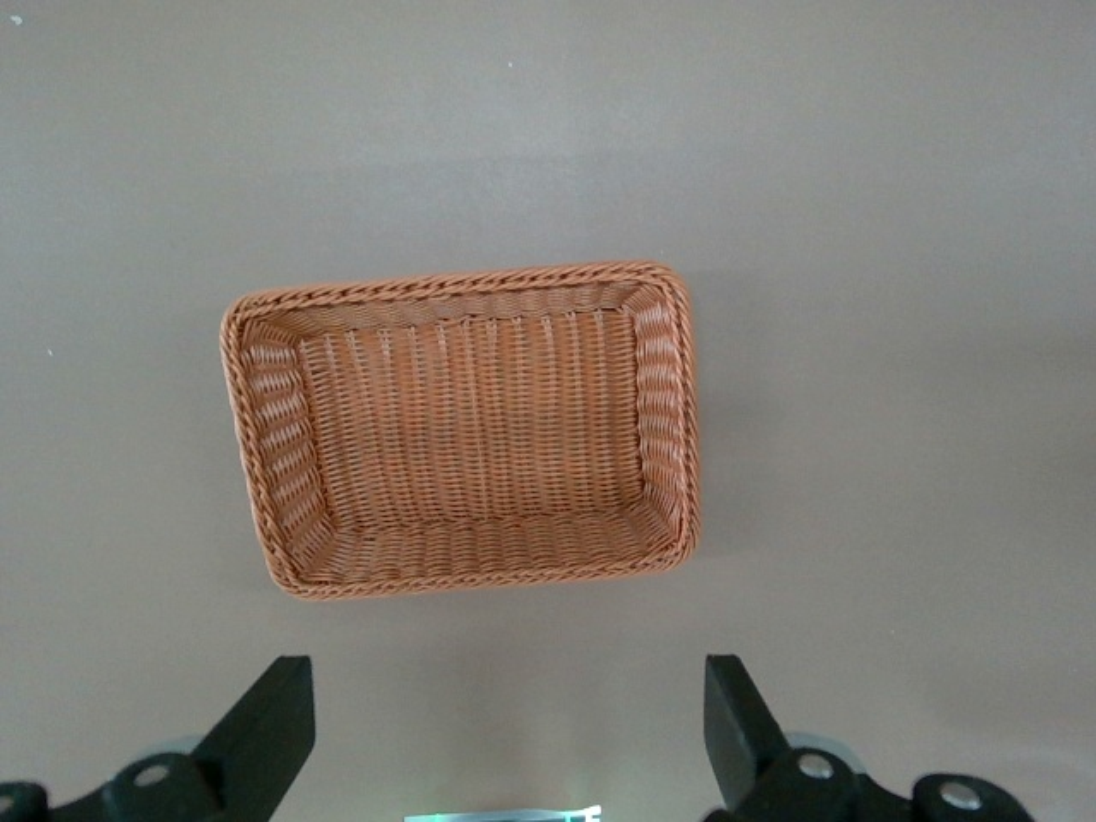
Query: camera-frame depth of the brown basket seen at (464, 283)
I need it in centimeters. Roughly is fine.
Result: 48
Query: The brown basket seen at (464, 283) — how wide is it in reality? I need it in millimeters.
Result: 241
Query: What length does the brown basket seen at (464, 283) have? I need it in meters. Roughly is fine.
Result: 0.35
